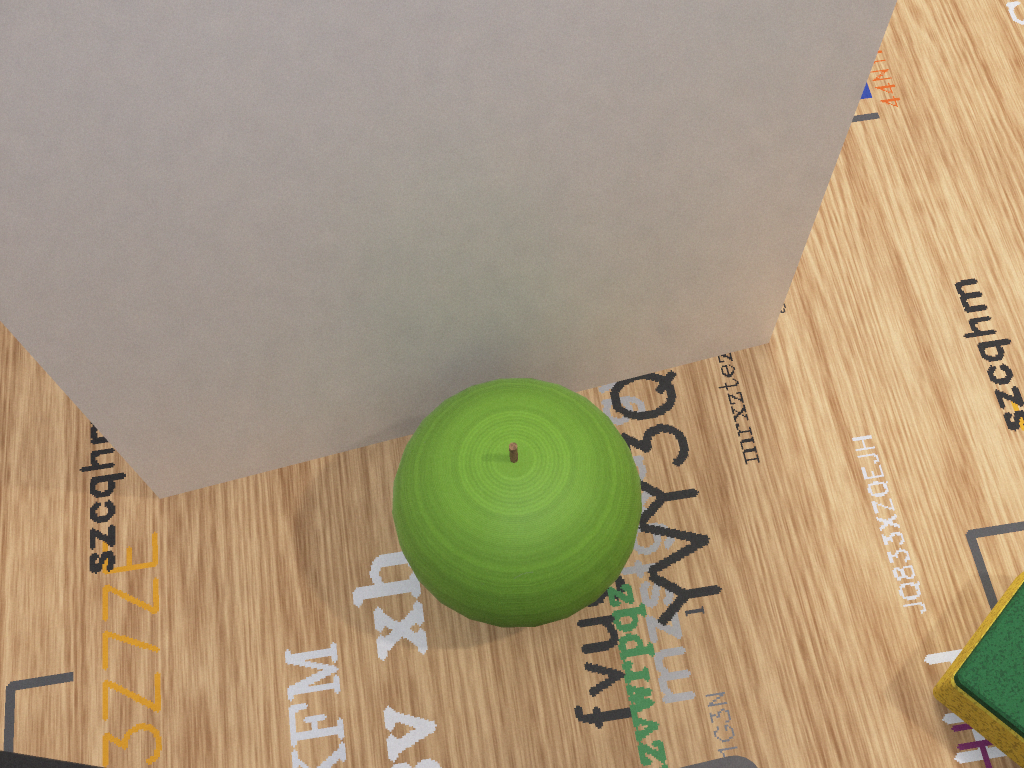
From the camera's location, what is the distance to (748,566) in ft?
1.344

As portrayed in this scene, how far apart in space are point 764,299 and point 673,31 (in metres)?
0.160

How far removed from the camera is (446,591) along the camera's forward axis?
36.0 centimetres

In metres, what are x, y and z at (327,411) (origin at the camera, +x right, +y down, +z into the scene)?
(-0.064, 0.010, 0.400)

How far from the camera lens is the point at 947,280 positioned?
0.458m

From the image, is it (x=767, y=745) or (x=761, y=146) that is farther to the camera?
(x=767, y=745)

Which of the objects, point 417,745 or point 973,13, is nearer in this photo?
point 417,745

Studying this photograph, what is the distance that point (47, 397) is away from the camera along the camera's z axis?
446mm

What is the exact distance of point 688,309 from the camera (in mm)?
404

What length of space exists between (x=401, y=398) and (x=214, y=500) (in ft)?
0.273

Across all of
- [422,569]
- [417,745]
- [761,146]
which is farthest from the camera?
[417,745]

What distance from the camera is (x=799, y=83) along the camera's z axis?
30.3 centimetres

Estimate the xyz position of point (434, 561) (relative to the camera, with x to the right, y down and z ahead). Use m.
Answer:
(-0.024, 0.055, 0.355)

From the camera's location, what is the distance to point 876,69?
504 mm

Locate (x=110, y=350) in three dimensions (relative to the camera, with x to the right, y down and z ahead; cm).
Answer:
(-11.5, -1.0, 32.9)

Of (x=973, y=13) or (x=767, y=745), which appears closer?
(x=767, y=745)

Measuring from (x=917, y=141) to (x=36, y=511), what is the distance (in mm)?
384

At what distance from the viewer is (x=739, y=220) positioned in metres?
0.358

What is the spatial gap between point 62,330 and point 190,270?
0.136ft

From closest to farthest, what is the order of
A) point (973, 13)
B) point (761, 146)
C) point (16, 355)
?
point (761, 146) < point (16, 355) < point (973, 13)

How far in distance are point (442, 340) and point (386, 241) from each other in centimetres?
6.5

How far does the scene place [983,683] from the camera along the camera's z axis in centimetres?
36.1

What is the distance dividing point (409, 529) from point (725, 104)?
0.159 m
